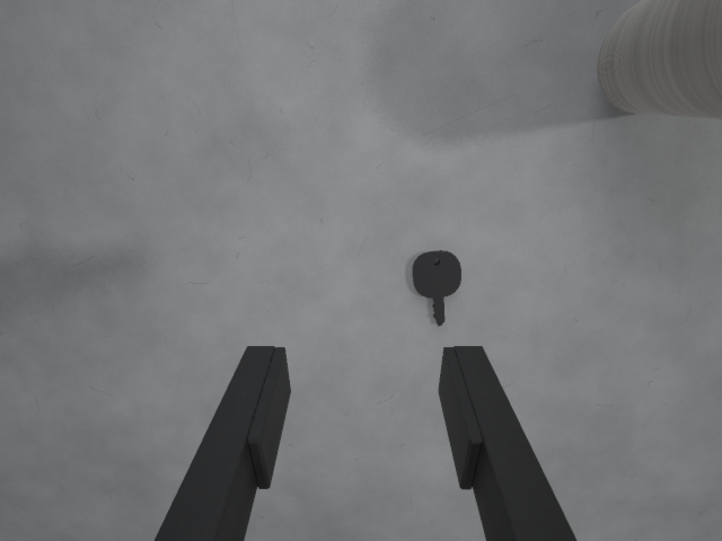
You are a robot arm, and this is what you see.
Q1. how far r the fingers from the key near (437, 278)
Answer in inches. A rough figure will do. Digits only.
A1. 5

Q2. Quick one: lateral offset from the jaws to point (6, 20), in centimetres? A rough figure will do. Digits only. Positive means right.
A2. -17

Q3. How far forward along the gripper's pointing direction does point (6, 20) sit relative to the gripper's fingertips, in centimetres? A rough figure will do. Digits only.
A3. 15

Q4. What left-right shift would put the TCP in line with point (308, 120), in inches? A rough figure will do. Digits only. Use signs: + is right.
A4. -1

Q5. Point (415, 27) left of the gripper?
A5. no

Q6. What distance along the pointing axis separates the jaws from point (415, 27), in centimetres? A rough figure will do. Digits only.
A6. 15

